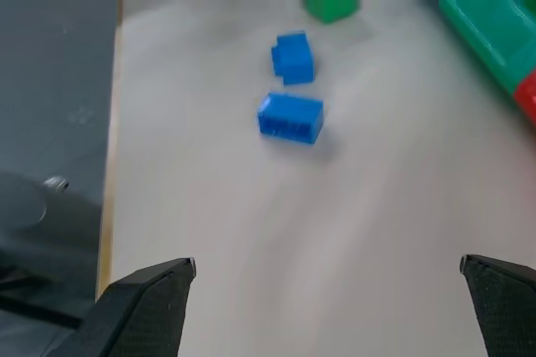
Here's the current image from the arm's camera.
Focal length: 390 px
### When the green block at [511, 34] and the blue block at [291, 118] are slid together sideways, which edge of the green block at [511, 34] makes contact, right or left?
left

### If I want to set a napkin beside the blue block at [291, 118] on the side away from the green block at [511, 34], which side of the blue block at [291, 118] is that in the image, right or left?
left

